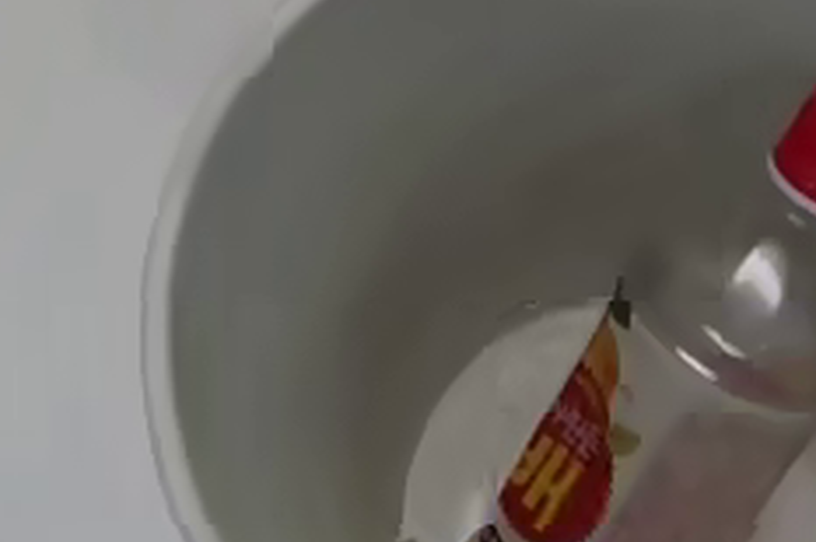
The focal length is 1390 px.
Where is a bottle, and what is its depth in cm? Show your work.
Location: (695, 393)
Opposite edges: (593, 331), (786, 470)
Size in the image = sqrt((786 - 593)^2 + (470 - 331)^2) = 238 px
Real size: about 6.0 cm
Depth = focal length * real size / size in the image = 1390 * 6.0 / 238 = 35.0 cm
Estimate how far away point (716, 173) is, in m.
0.407
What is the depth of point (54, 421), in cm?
50.7
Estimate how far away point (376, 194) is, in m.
0.372
